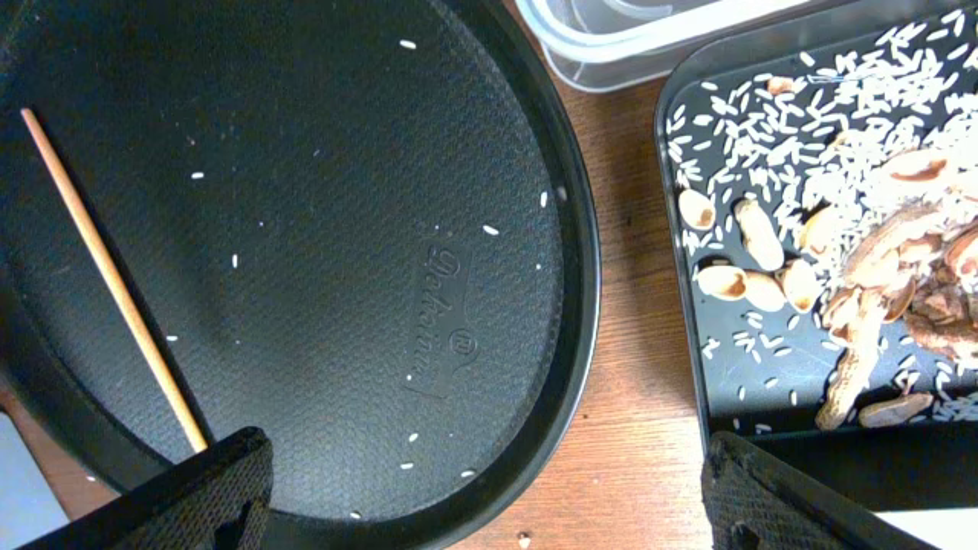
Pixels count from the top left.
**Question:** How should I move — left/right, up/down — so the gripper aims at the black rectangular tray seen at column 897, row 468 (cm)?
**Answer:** right by 17.2 cm; down by 8.8 cm

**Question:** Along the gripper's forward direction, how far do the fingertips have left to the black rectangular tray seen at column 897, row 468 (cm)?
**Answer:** about 8.2 cm

